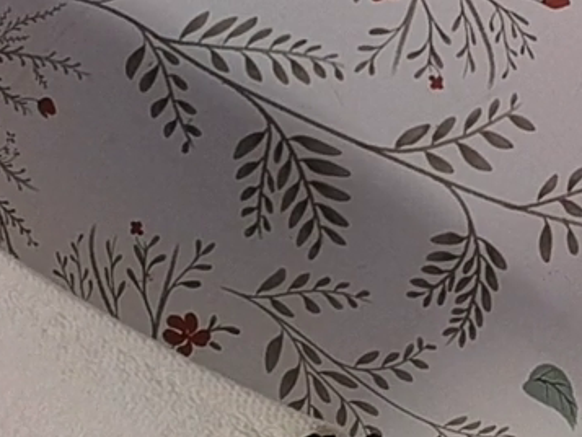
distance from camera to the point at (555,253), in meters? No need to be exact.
0.14 m.
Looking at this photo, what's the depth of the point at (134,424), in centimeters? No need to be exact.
11 cm.
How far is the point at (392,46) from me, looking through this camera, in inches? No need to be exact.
6 in.
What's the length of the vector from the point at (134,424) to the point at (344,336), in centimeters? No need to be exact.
6 cm.
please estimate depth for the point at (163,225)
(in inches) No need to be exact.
6 in.
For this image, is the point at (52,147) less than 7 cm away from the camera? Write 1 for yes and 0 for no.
0
